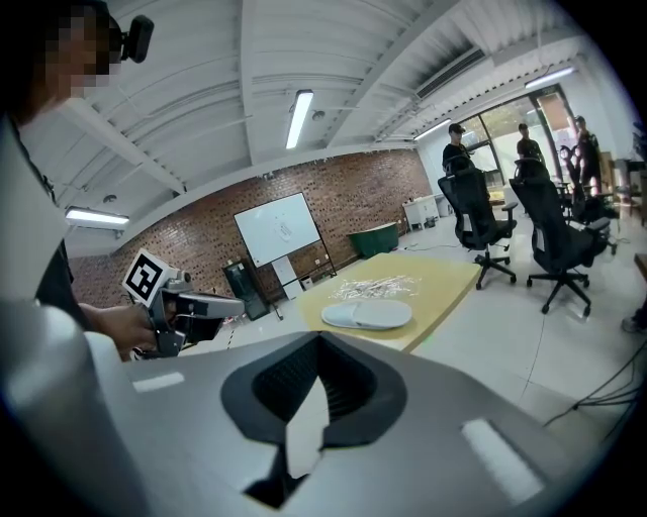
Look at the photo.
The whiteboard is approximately 1.15 m in width.
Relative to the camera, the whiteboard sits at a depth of 2.35 m.
